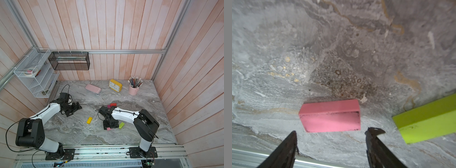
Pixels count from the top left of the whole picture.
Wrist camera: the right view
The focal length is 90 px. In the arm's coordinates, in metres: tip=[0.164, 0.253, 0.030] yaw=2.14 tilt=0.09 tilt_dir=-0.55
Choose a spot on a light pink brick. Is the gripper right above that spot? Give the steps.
Light pink brick: at (330, 116)
Where the gripper would land: (333, 132)
Gap right in the image ≈ -0.003 m
Gap up in the image ≈ 0.022 m
Image right, in the arm's axes = (cos(yaw), sin(yaw)) = (cos(2.14), sin(2.14)) = (-0.539, 0.842)
Image up, in the arm's axes = (-sin(yaw), cos(yaw)) = (-0.842, -0.539)
Move = gap right × image right + gap up × image up = -0.003 × (-0.539, 0.842) + 0.022 × (-0.842, -0.539) = (-0.017, -0.014) m
New position = tip + move = (0.164, 0.253) + (-0.017, -0.014) = (0.147, 0.239) m
Length of the move = √((-0.017)² + (-0.014)²) = 0.022 m
Lined up (within 0.02 m)? 0.022 ≥ 0.02, so no
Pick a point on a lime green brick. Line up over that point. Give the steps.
Lime green brick: at (434, 119)
Where the gripper would land: (333, 132)
Gap right in the image ≈ 0.088 m
Gap up in the image ≈ 0.026 m
Image right, in the arm's axes = (cos(yaw), sin(yaw)) = (cos(2.14), sin(2.14)) = (-0.539, 0.842)
Image up, in the arm's axes = (-sin(yaw), cos(yaw)) = (-0.842, -0.539)
Move = gap right × image right + gap up × image up = 0.088 × (-0.539, 0.842) + 0.026 × (-0.842, -0.539) = (-0.069, 0.060) m
New position = tip + move = (0.164, 0.253) + (-0.069, 0.060) = (0.095, 0.313) m
Length of the move = √((-0.069)² + 0.060²) = 0.091 m
Lined up before the move (within 0.02 m)? 0.091 ≥ 0.02, so no
